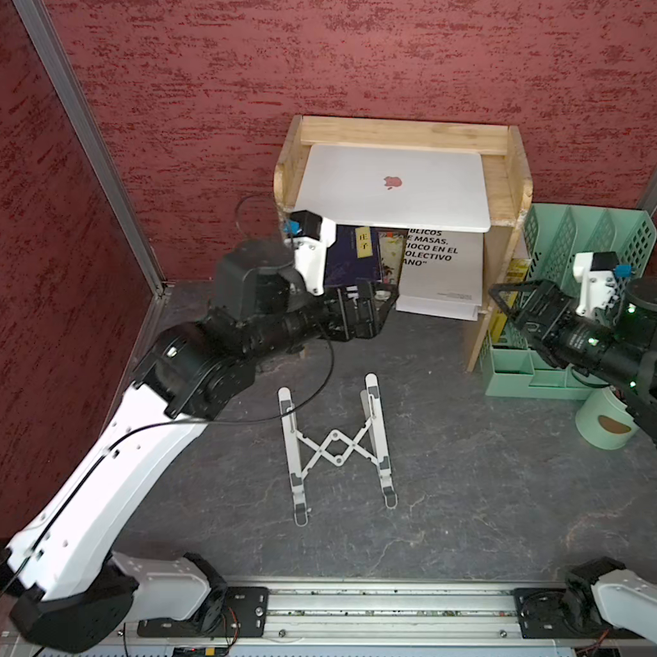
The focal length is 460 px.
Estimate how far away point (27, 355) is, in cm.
78.8
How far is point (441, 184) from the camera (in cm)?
76.8
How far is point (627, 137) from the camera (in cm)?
95.6
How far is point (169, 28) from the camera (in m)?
0.802
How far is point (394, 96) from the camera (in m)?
0.882
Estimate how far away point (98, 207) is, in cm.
99.8
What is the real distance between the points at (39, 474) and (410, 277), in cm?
75.6
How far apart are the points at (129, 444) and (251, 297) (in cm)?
16.1
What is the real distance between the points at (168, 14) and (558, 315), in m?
0.793
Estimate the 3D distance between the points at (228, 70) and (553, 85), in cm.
60.6
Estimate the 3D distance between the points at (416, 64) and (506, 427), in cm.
73.0
